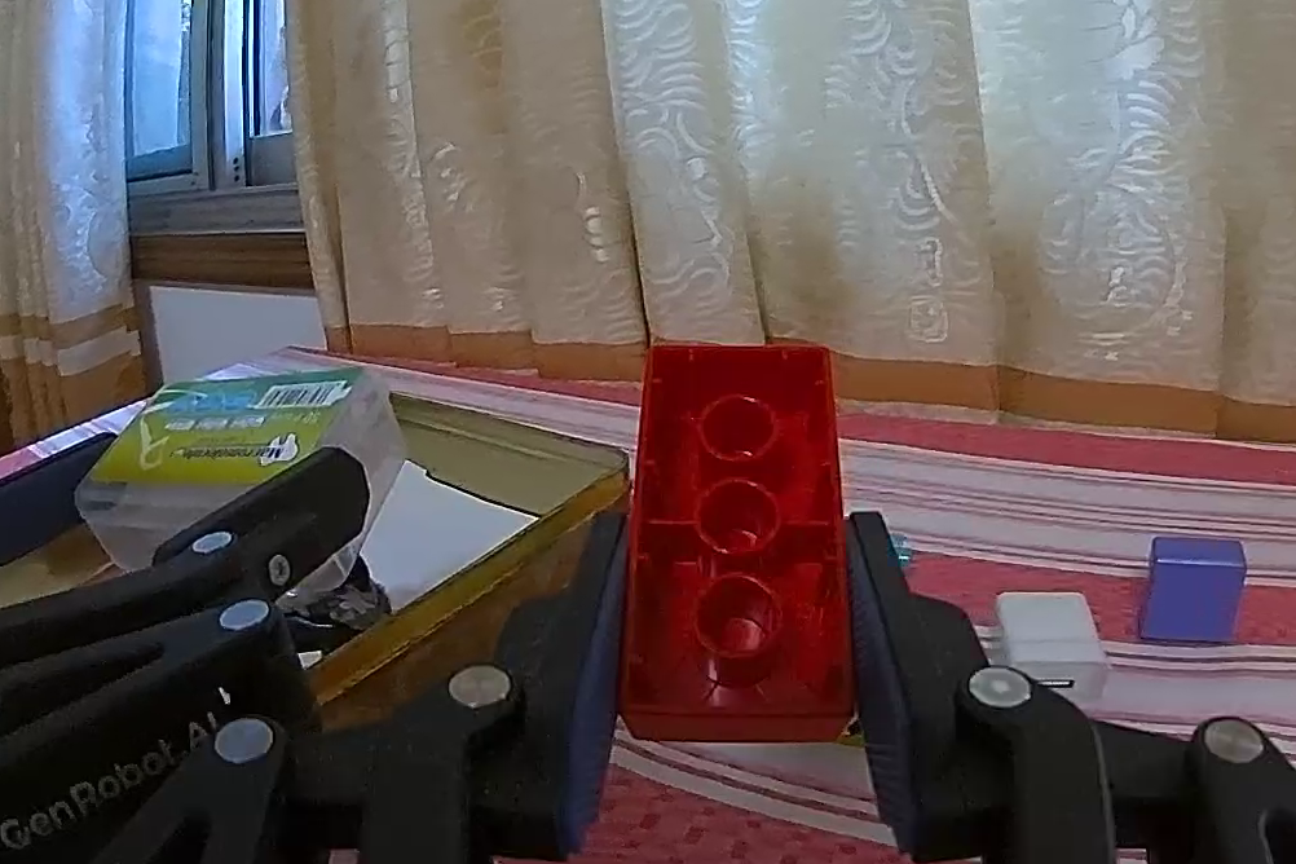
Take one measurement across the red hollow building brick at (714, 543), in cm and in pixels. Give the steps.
Physical size ≈ 3.1 cm
Edges: (629, 543), (845, 543)
Apparent size = 845 − 629 = 216 px
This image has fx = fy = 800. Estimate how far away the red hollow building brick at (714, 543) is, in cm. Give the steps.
Distance from the camera = focal length × physical size / apparent size = 800 × 3.1 / 216 = 11.5 cm
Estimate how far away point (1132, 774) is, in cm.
6.4
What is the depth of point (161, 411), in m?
0.166
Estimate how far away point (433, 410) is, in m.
0.394
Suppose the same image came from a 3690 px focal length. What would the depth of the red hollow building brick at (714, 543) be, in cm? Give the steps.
Distance from the camera = focal length × physical size / apparent size = 3690 × 3.1 / 216 = 53.0 cm
